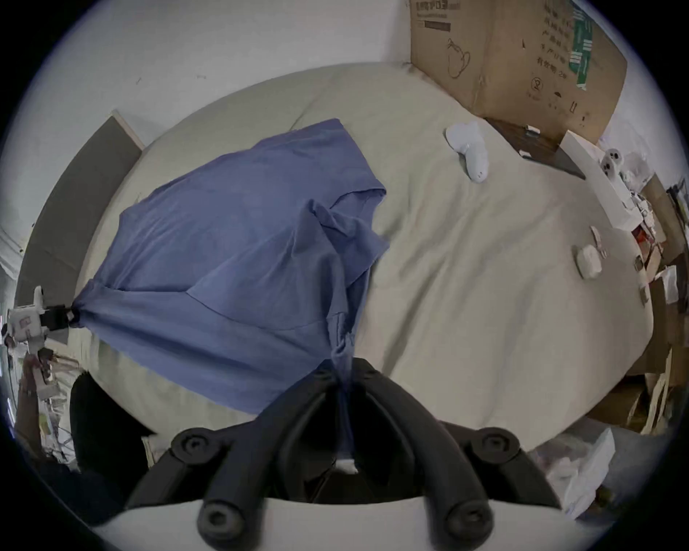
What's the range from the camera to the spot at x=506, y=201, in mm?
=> Roughly 220 millimeters from the viewpoint.
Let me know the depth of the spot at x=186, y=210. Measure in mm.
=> 242 millimeters from the camera.
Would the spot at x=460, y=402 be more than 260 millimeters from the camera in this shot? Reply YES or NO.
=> NO
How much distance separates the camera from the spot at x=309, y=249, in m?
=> Maybe 0.199 meters.
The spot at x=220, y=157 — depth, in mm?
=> Its depth is about 281 millimeters.
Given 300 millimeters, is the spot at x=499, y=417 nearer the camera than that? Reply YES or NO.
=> YES
